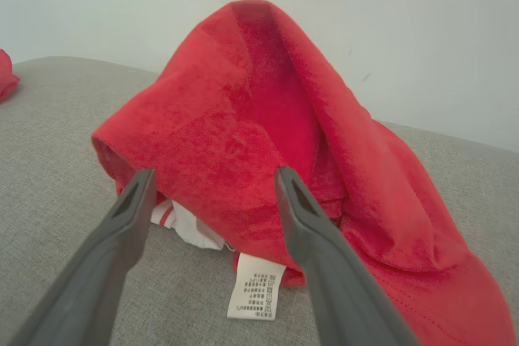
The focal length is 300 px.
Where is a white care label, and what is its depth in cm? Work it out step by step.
Location: (255, 285)
Edge pixels: (250, 318), (262, 259)
Apparent span = sqrt((262 - 250)^2 + (318 - 259)^2) = 60 px
Actual span ≈ 3.2 cm
Depth = focal length * actual span / apparent span = 300 * 3.2 / 60 = 16.0 cm
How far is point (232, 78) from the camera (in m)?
0.150
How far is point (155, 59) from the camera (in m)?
0.644
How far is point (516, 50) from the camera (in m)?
0.375
